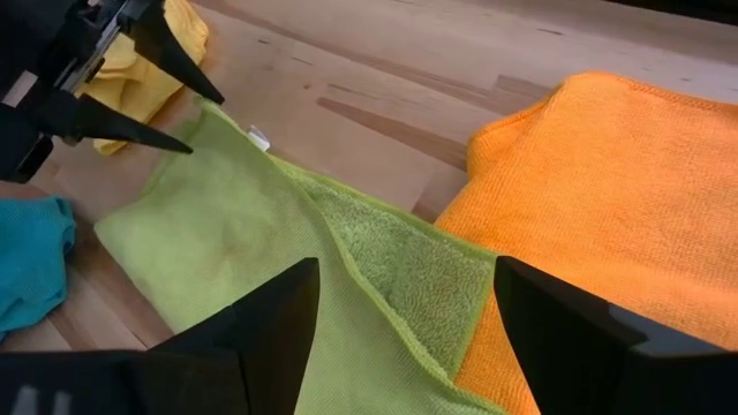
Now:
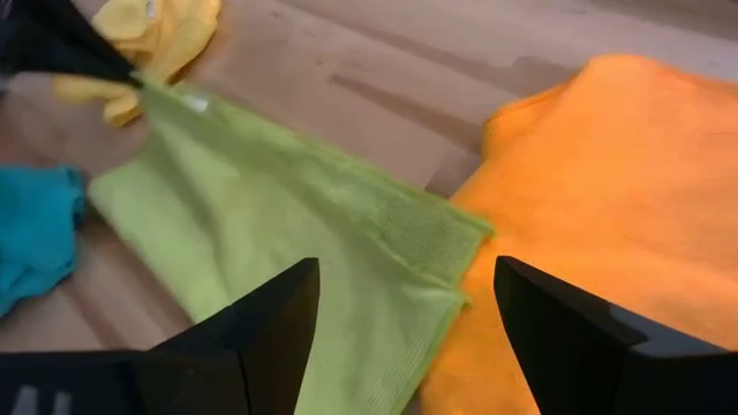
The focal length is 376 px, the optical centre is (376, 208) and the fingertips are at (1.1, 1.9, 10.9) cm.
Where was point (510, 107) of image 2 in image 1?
[492, 126]
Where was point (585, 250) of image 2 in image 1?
[573, 263]
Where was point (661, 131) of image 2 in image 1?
[639, 146]
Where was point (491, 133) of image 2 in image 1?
[476, 151]
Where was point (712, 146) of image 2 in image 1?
[687, 159]
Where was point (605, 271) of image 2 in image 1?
[594, 283]
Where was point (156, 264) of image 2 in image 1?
[156, 295]
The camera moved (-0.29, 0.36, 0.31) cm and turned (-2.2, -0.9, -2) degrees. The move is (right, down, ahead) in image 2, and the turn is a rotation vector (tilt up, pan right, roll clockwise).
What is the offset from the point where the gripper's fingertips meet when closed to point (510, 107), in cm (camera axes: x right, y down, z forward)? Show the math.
Same point in image 1: (492, 126)
Lens distortion: small
With the camera's turn undone = (492, 126) rotated by (2.2, 0.9, 2) degrees = (503, 115)
Parallax in y = 115 − 107 = 8 px, too small to triangulate
Depth by eye ≈ 21.6 cm
Right of the camera = (x − centre x) × depth / focal length = (510 − 376) × 21.6 / 376 = 7.7 cm
Down from the camera = (y − centre y) × depth / focal length = (107 − 208) × 21.6 / 376 = -5.8 cm
Offset = (right, down, depth) − fingertips = (7.7, -5.8, 21.6) − (1.1, 1.9, 10.9) = (6.6, -7.7, 10.7) cm
Between the fingers? no
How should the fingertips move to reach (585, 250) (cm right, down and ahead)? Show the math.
Same point in image 1: (573, 263)
Lens distortion: small
With the camera's turn undone = (573, 263) rotated by (2.2, 0.9, 2) degrees = (578, 256)
Parallax in x = 578 − 585 = -7 px, too small to triangulate
Depth by eye ≈ 18.3 cm
Right of the camera = (x − centre x) × depth / focal length = (585 − 376) × 18.3 / 376 = 10.2 cm
Down from the camera = (y − centre y) × depth / focal length = (250 − 208) × 18.3 / 376 = 2.0 cm
Offset = (right, down, depth) − fingertips = (10.2, 2.0, 18.3) − (1.1, 1.9, 10.9) = (9.1, 0.1, 7.4) cm
Between the fingers? no
